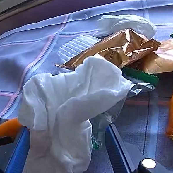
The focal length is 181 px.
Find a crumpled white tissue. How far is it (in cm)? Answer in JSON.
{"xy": [65, 111], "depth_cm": 12.0}
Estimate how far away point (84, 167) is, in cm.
11.6
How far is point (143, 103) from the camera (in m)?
0.149
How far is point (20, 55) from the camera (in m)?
0.300
